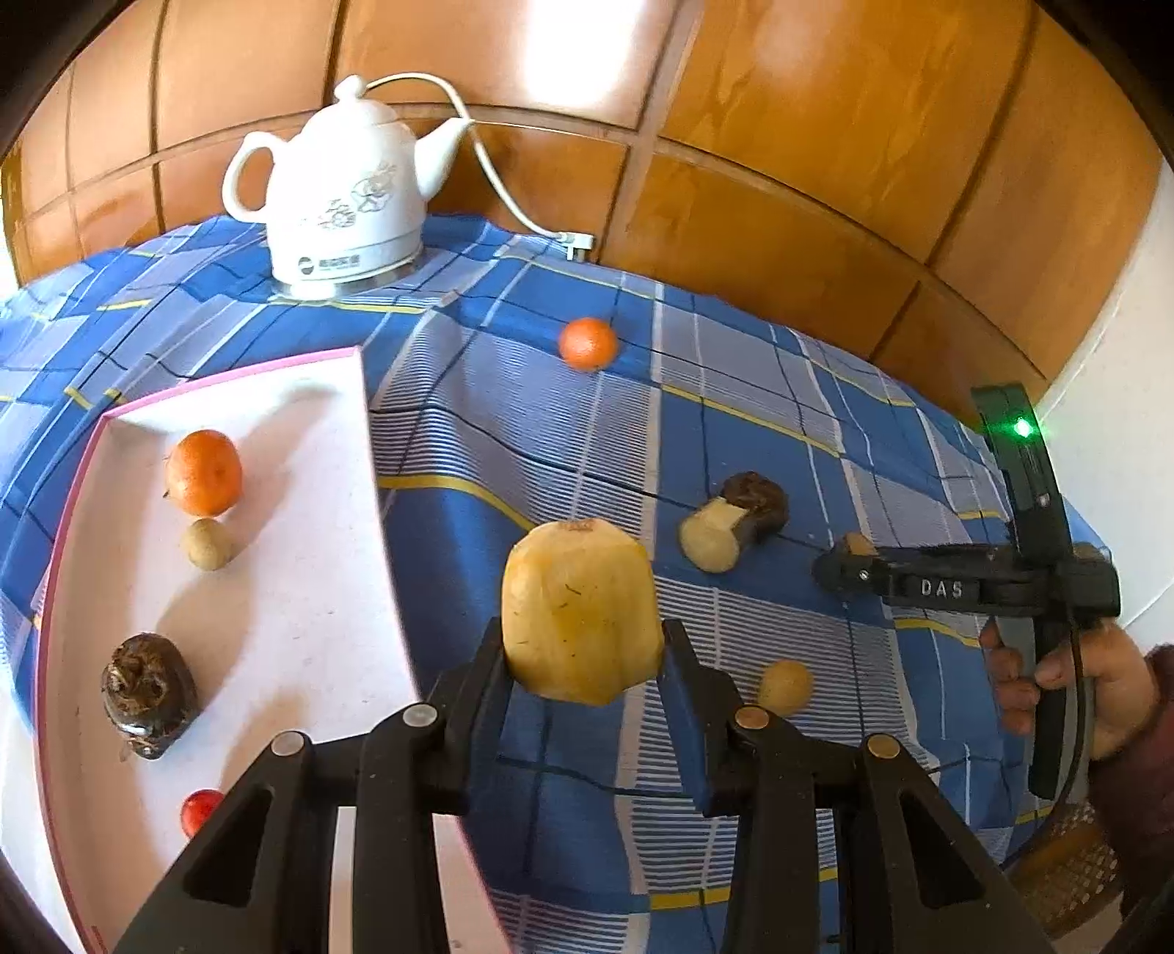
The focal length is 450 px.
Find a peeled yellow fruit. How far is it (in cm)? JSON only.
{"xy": [579, 609], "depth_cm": 9.6}
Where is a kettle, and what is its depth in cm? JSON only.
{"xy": [344, 197], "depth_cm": 24.6}
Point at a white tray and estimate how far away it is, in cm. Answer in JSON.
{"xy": [308, 587], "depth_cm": 16.3}
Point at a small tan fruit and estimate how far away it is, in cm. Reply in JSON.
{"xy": [207, 543], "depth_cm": 14.1}
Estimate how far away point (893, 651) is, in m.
0.220
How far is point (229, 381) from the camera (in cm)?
19.0
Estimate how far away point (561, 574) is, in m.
0.097
